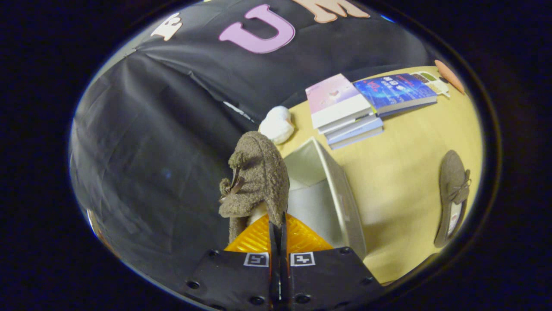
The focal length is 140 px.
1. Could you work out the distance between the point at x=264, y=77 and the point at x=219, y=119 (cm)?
roughly 33.7 centimetres
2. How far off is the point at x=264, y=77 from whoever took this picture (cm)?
roughly 59.5 centimetres
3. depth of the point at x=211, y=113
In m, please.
roughly 0.640 metres
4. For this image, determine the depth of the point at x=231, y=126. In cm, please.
roughly 72.3 centimetres
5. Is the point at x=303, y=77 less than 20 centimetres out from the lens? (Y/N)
N
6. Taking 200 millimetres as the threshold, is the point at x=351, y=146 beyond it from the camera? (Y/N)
Y
